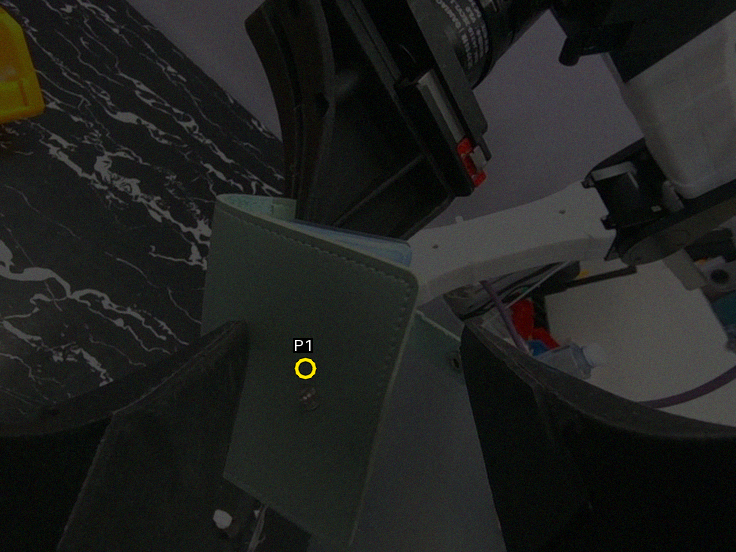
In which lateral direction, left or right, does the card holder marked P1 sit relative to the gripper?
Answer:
Left, no doubt.
